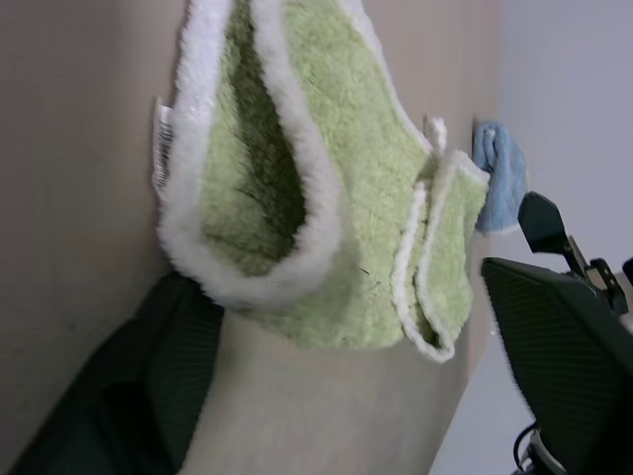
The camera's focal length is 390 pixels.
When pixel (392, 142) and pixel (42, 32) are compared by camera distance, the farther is pixel (392, 142).
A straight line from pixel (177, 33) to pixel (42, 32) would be 28 mm long.
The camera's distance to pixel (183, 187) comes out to 80 mm.
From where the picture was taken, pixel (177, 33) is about 84 mm away.
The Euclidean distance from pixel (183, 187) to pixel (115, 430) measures 46 mm.
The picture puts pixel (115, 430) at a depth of 60 mm.
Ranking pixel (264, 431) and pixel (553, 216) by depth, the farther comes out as pixel (553, 216).
